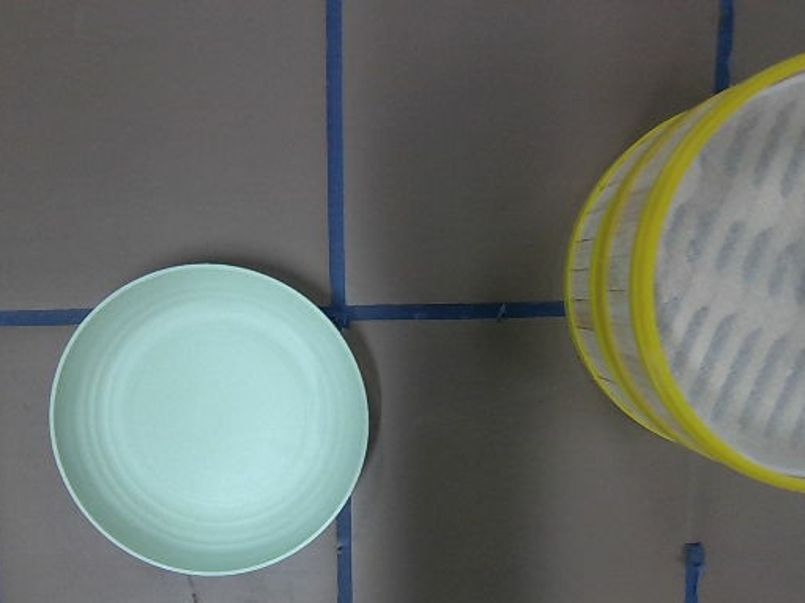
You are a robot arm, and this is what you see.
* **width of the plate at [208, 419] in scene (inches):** 8.0
